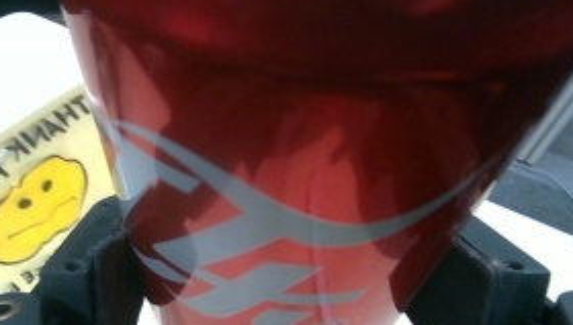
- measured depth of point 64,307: 6.5 cm
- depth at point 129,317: 8.1 cm
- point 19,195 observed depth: 25.3 cm
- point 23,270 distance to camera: 27.6 cm
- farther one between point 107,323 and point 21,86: point 21,86
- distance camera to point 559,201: 155.0 cm
